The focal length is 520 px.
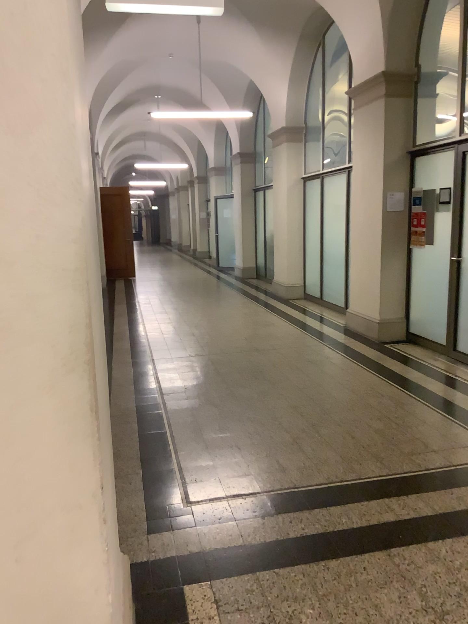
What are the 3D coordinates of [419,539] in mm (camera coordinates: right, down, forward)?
(871, 1092, 2426)

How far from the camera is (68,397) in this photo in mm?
1092

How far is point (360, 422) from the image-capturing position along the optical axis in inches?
150

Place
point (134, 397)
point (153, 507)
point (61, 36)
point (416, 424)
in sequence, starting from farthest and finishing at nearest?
point (134, 397), point (416, 424), point (153, 507), point (61, 36)

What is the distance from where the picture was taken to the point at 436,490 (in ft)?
9.31

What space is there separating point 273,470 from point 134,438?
105 centimetres

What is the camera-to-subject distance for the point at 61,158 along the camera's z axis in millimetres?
1004

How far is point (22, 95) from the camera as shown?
99 cm

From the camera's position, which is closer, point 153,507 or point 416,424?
point 153,507

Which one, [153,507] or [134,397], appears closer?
[153,507]

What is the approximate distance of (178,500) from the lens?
2.79m

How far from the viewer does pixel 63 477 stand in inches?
43.5

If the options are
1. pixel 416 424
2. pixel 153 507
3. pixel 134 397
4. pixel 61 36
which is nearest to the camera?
pixel 61 36

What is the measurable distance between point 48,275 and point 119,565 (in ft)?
3.10

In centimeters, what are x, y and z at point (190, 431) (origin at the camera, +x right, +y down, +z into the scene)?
(-30, 90, 369)

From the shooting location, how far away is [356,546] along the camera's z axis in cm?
238

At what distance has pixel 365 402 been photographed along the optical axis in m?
4.18

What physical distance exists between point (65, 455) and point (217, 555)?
1.50 meters

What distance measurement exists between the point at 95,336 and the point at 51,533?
0.43m

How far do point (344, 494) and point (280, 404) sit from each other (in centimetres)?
141

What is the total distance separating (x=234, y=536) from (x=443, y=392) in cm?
256

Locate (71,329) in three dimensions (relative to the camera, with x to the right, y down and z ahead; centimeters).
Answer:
(-33, 5, 107)
